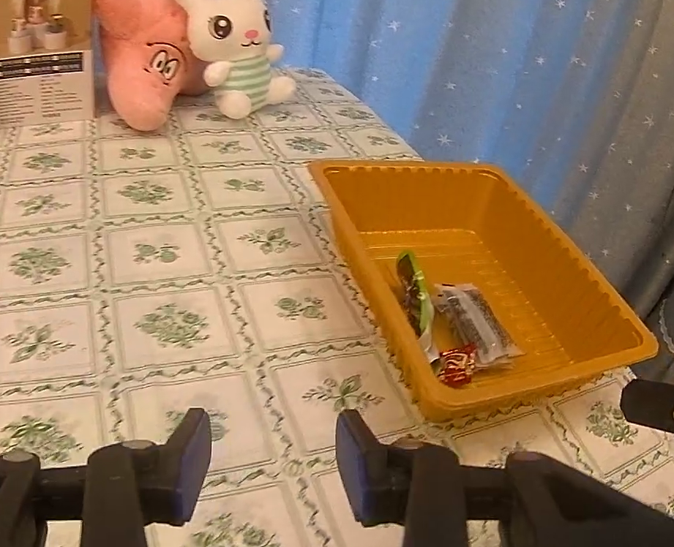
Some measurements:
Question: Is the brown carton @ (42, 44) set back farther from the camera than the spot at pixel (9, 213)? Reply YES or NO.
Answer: YES

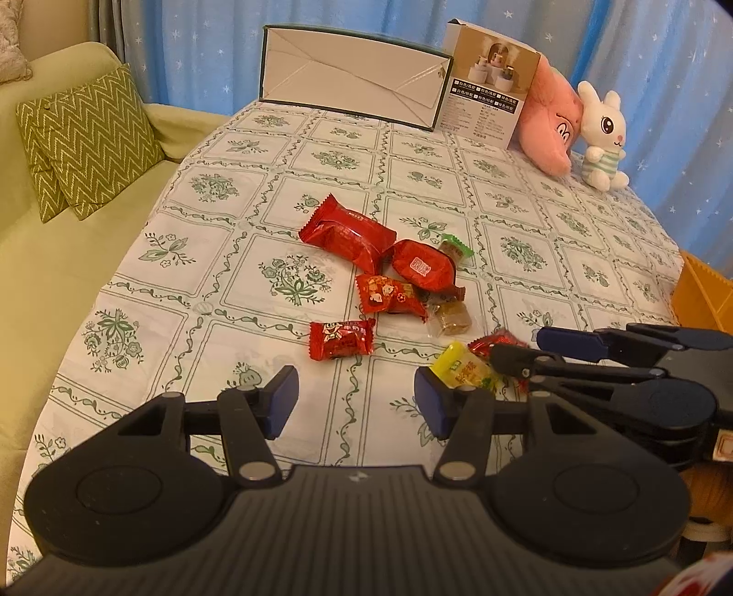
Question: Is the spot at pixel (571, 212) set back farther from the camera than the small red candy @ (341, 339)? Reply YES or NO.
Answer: YES

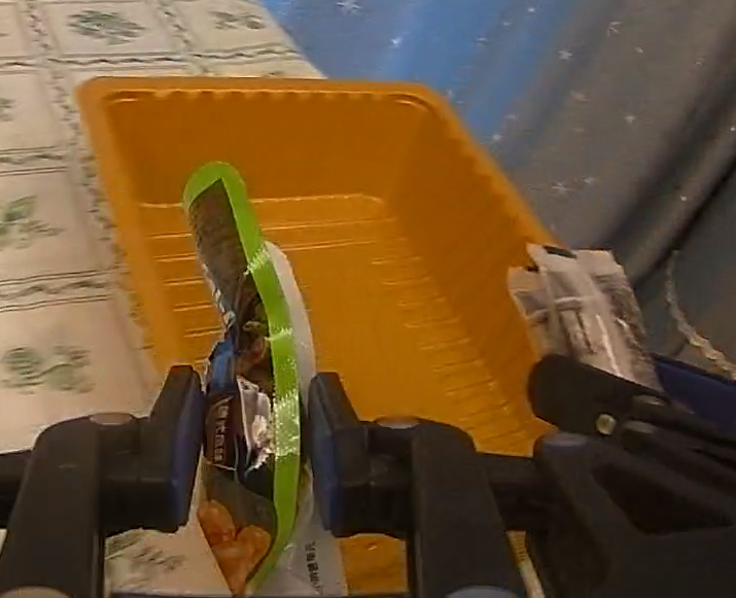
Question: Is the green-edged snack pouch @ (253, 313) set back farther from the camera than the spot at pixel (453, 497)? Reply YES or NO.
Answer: YES

